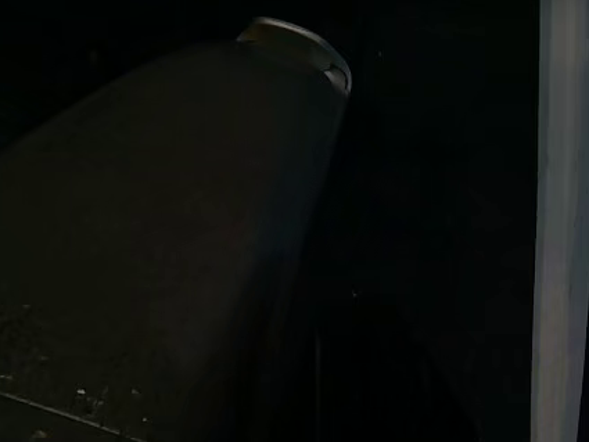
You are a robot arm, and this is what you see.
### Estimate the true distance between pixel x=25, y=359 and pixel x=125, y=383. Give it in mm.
Roughly 12 mm.

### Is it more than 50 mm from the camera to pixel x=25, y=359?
Yes.

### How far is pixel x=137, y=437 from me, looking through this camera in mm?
Roughly 64 mm.

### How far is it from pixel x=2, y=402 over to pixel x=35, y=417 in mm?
Roughly 5 mm.

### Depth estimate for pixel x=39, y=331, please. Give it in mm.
Roughly 71 mm.

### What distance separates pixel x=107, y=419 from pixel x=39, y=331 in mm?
Roughly 15 mm.

